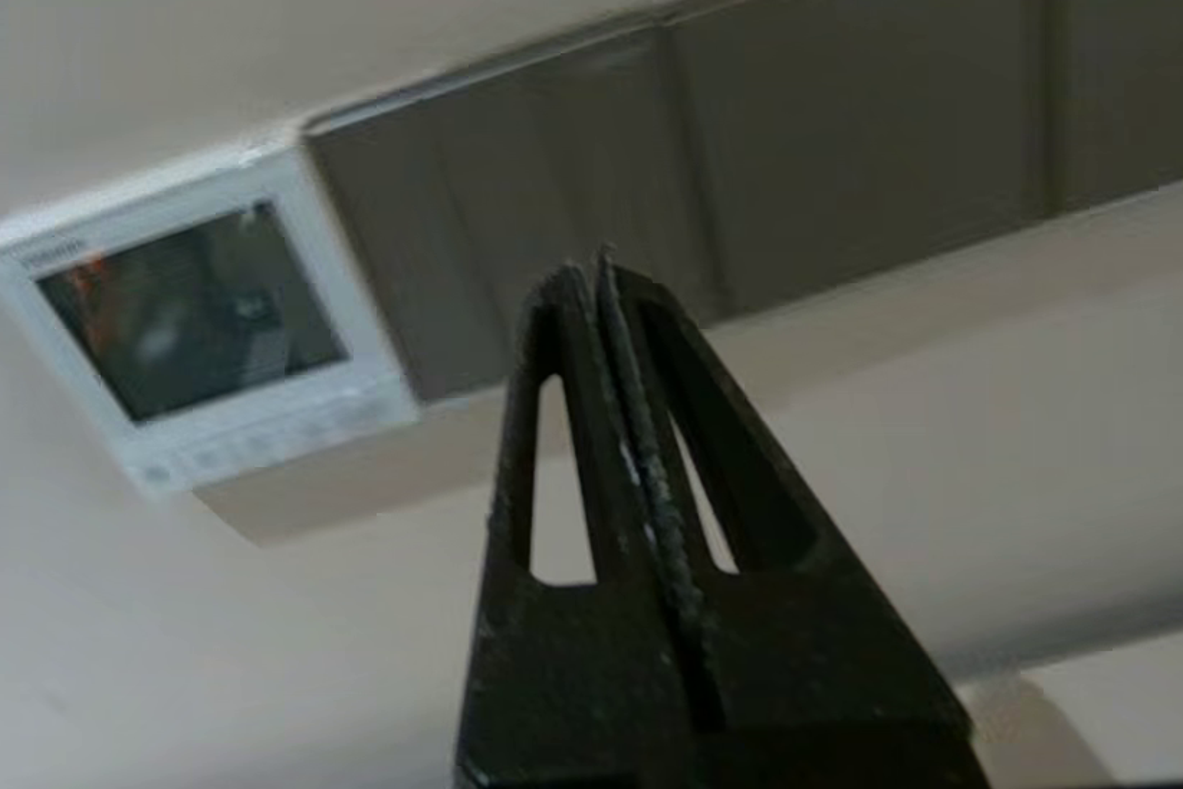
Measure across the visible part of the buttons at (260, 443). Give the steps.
True size ≈ 7.8 cm
Opposite edges: (142, 479), (400, 402)
Size in the image = √((400 - 142)² + (479 - 402)²) = 269 px
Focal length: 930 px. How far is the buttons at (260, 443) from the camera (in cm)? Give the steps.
Depth = focal length × true size / size in the image = 930 × 7.8 / 269 = 27.0 cm
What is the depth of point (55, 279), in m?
0.228
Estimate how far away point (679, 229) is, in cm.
23.6
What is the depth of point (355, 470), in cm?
28.8
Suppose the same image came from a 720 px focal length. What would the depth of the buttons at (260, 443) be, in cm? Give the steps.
Depth = focal length × true size / size in the image = 720 × 7.8 / 269 = 20.9 cm
